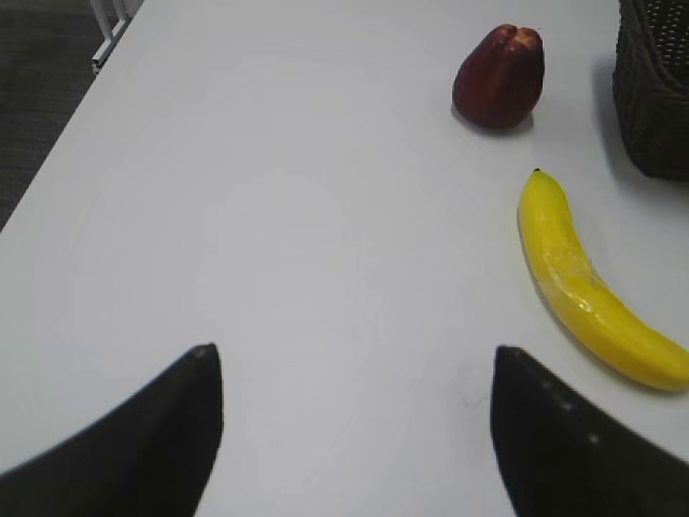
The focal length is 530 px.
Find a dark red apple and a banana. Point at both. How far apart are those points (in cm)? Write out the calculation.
Dark red apple: pixel (497, 79), depth ≈ 44.9 cm
Banana: pixel (592, 296), depth ≈ 36.8 cm
Offset across the image ≈ 18.1 cm
Depth offset = 44.9 - 36.8 = 8.1 cm
Straight-line distance = sqrt(offset across the image^2 + depth offset^2) = sqrt(18.1^2 + 8.1^2) = 19.8 cm
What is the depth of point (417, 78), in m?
0.55
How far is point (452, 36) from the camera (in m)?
0.60
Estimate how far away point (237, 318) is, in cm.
39.4
